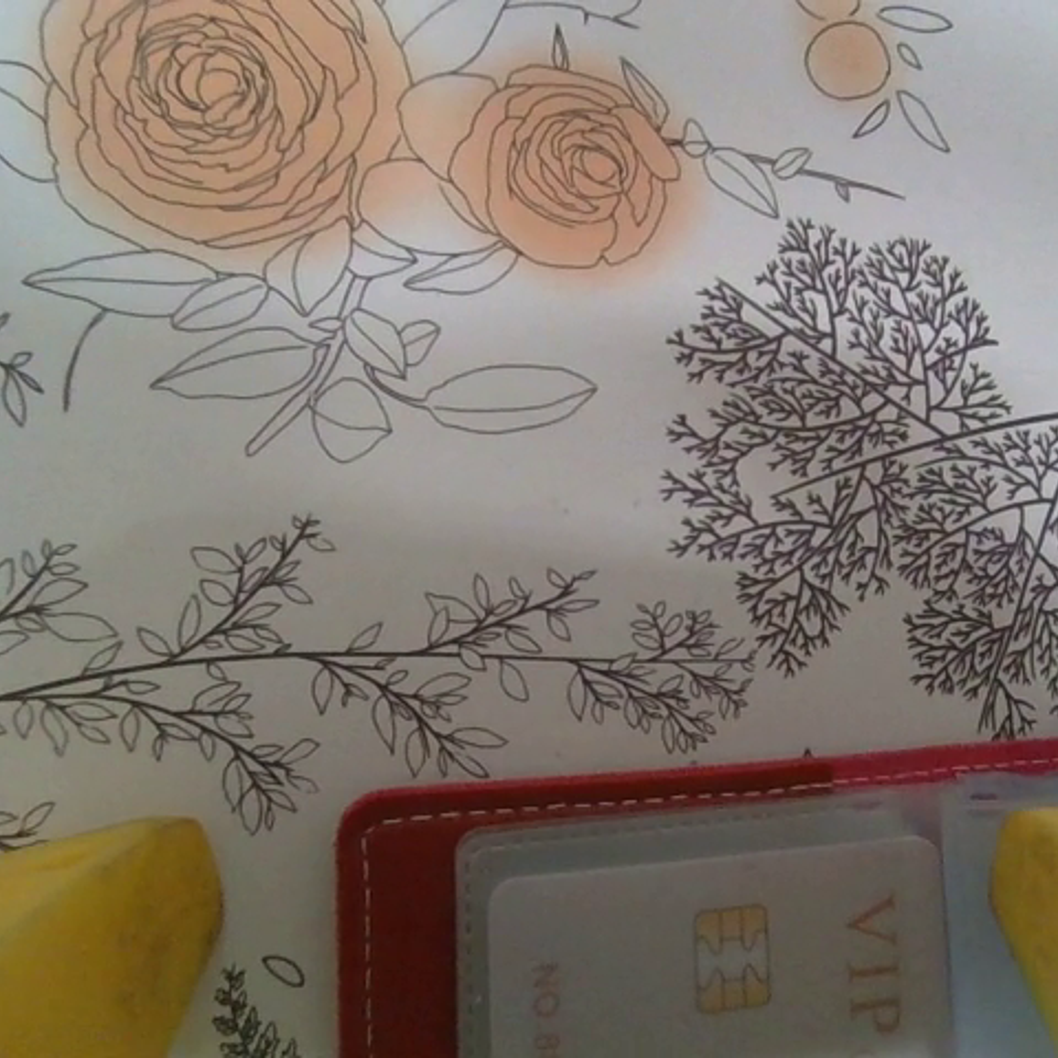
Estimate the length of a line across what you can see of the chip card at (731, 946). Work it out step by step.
Physical size: about 5.6 cm
Endpoints: (488, 946), (944, 946)
Size in the image = 944 - 488 = 456 px
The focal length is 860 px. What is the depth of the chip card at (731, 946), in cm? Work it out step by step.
Distance from the camera = focal length * physical size / size in the image = 860 * 5.6 / 456 = 10.6 cm
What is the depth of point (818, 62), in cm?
11.6
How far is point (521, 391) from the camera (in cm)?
10.5
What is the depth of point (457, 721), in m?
0.101
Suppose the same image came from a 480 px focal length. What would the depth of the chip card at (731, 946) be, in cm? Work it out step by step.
Distance from the camera = focal length * physical size / size in the image = 480 * 5.6 / 456 = 5.9 cm
